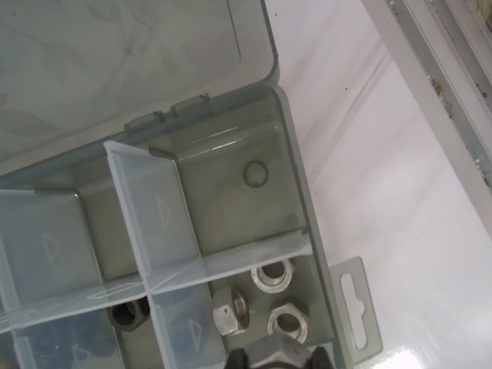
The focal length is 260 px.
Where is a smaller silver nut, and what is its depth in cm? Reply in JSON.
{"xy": [288, 320], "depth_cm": 16.2}
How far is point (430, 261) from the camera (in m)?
0.152
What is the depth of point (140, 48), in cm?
16.8
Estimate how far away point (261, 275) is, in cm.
15.5
